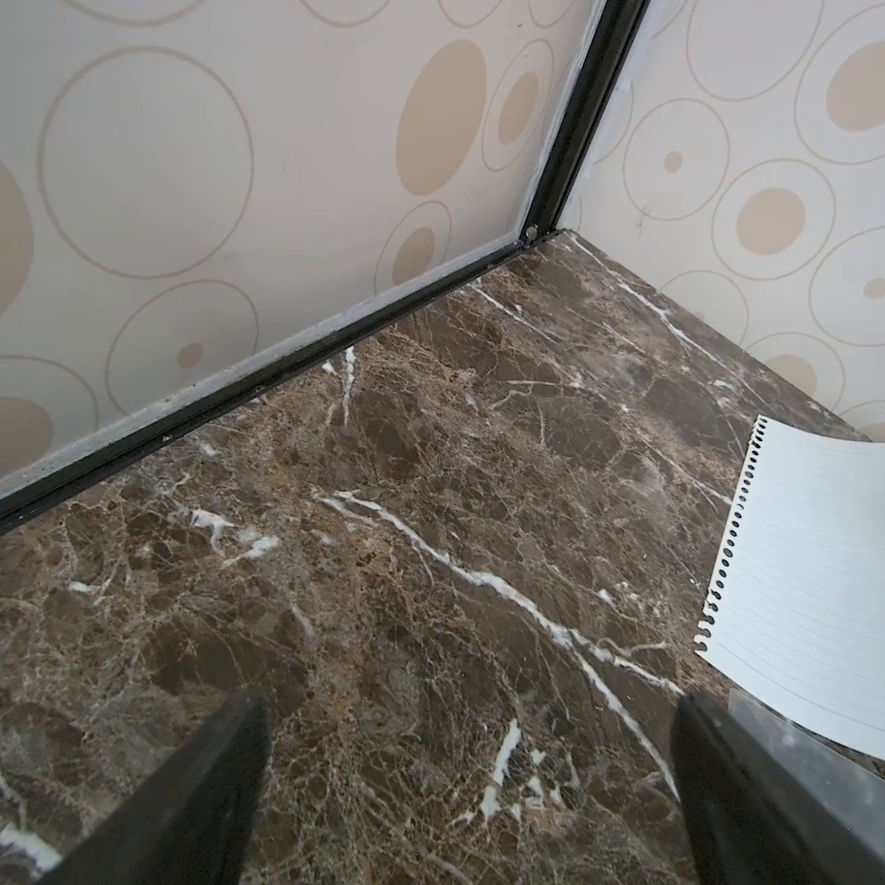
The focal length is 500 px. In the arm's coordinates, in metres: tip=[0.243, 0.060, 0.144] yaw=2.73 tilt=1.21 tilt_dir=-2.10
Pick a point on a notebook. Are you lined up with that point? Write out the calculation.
Notebook: pixel (861, 619)
Going straight down, the gripper lands at: (358, 817)
Offset right in the picture ≈ 0.316 m
Offset up in the picture ≈ 0.109 m
Picture right, in the arm's axes = (cos(yaw), sin(yaw)) = (cos(2.73), sin(2.73)) = (-0.916, 0.400)
Picture up, in the arm's axes = (-sin(yaw), cos(yaw)) = (-0.400, -0.916)
Move = offset right × picture right + offset up × picture up = 0.316 × (-0.916, 0.400) + 0.109 × (-0.400, -0.916) = (-0.333, 0.027) m
New position = tip + move = (0.243, 0.060) + (-0.333, 0.027) = (-0.090, 0.087) m
Distance to move = √((-0.333)² + 0.027²) = 0.334 m
Lined up (within 0.02 m)? 0.334 ≥ 0.02, so no
